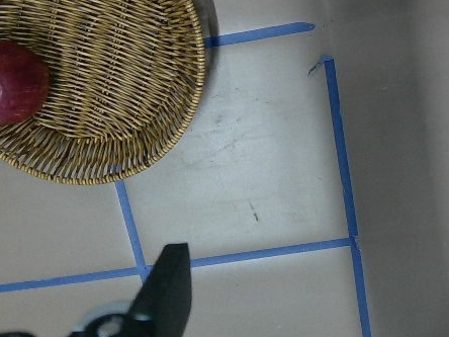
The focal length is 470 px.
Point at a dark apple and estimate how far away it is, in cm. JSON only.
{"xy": [2, 75], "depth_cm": 40.4}
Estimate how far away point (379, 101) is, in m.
0.482
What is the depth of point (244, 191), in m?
0.510
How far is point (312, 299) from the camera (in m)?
0.545
